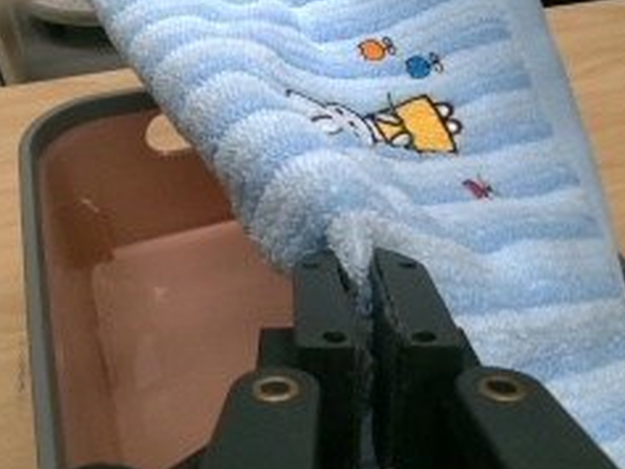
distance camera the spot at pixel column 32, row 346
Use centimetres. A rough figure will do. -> 17 centimetres.
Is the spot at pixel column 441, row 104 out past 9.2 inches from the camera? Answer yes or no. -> No.
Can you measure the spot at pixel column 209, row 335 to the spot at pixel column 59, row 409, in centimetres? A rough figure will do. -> 12 centimetres.
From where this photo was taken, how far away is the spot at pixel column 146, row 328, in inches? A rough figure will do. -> 11 inches.
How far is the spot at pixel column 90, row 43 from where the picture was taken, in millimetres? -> 1760 millimetres.
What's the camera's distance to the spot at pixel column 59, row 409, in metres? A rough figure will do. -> 0.16 metres.
